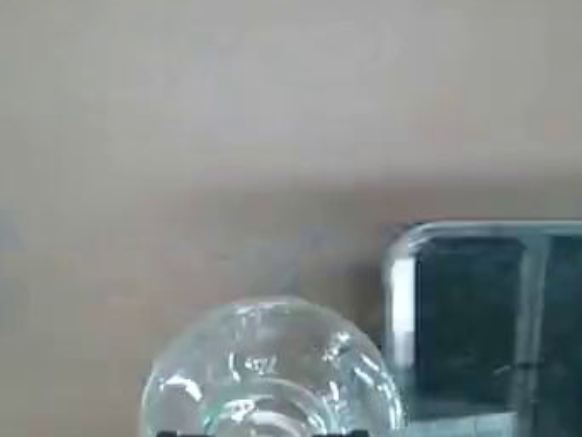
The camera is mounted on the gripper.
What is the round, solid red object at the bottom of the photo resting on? The round object at the bottom isn't solid red but clear and see-through, and it seems to be on a plain brownish surface.
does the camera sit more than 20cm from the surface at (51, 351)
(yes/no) yes
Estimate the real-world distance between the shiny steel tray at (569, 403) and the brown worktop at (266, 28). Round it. 30cm
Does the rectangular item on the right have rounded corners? Yes, its visible corner is rounded.
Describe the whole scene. A blurry view shows a plain beige-brown surface filling most of the frame. A clear, round glass-like object sits at the bottom edge, and to its right is a shiny-rimmed, tray-like rectangular object with a dark, reflective middle, cut off by the edge of the photo.
